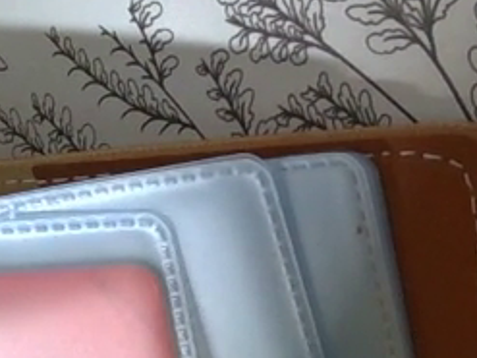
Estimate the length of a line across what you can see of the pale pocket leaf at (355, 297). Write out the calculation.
True size ≈ 1.0 cm
Edges: (314, 310), (399, 285)
Size in the image = √((399 - 314)² + (310 - 285)²) = 89 px
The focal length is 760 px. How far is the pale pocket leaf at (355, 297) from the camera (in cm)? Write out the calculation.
Depth = focal length × true size / size in the image = 760 × 1.0 / 89 = 8.5 cm
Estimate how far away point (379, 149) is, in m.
0.081
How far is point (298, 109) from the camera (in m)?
0.090
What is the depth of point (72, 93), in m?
0.107
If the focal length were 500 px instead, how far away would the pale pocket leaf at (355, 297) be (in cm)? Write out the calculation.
Depth = focal length × true size / size in the image = 500 × 1.0 / 89 = 5.6 cm
